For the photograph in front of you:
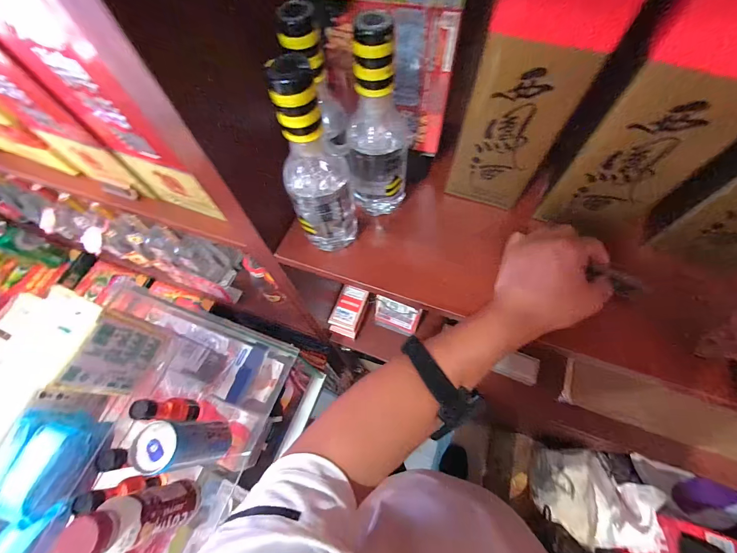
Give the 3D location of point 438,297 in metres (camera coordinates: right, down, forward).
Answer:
(0.087, 0.026, 0.387)

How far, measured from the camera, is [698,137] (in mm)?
248

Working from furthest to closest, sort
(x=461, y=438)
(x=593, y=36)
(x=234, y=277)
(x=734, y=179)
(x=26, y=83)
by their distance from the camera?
(x=461, y=438), (x=234, y=277), (x=26, y=83), (x=734, y=179), (x=593, y=36)

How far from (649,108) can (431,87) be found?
0.618ft

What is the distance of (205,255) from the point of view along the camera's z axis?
0.789 meters

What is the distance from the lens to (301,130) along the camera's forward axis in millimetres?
249

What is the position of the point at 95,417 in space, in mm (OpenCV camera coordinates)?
(-376, 194, 430)

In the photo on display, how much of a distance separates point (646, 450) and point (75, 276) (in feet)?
5.304

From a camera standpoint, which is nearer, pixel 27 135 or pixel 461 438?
pixel 27 135

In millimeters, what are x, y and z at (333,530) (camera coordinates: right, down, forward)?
(-25, 178, 218)

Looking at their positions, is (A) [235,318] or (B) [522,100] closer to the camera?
(B) [522,100]

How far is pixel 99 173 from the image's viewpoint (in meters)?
0.431

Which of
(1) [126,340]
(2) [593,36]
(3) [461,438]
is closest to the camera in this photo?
(2) [593,36]

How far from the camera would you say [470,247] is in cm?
39.4

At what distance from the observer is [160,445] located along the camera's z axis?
1.184ft

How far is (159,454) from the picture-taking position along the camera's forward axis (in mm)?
357

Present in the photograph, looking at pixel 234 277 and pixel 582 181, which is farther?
pixel 234 277

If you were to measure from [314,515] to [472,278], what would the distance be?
0.936 ft

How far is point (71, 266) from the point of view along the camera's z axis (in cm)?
93.0

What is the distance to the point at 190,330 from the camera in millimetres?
683

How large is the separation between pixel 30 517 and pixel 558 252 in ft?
1.971

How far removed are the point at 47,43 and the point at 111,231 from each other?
64.8 cm

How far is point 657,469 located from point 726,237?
733 mm
